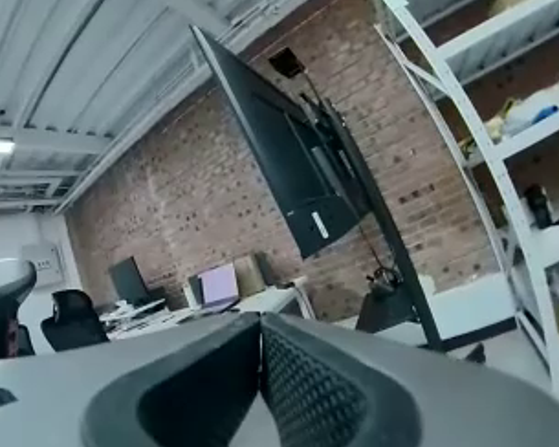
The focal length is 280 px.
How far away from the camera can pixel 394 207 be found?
5.313 ft

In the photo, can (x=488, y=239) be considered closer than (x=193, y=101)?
Yes

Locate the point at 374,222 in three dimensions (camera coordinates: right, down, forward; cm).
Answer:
(59.1, 0.2, 168.9)

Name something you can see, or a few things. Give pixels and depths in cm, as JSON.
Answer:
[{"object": "screen", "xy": [284, 149], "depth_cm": 71.4}]

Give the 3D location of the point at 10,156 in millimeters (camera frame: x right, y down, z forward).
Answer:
(-3148, -681, 2335)

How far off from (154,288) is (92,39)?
2.399 m

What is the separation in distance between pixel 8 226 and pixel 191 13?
3.904 m

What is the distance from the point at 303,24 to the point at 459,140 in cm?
130.4

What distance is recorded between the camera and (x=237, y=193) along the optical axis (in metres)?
2.117

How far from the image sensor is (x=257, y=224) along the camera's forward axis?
2072 mm

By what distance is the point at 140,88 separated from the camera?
2.339m

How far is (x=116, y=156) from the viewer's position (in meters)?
2.721

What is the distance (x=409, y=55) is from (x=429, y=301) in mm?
1478

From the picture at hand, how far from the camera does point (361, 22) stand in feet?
4.915

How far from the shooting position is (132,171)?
2680 millimetres

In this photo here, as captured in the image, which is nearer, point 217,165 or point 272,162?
point 272,162

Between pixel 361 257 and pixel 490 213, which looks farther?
pixel 361 257

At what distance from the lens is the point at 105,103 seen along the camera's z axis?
91.13 inches
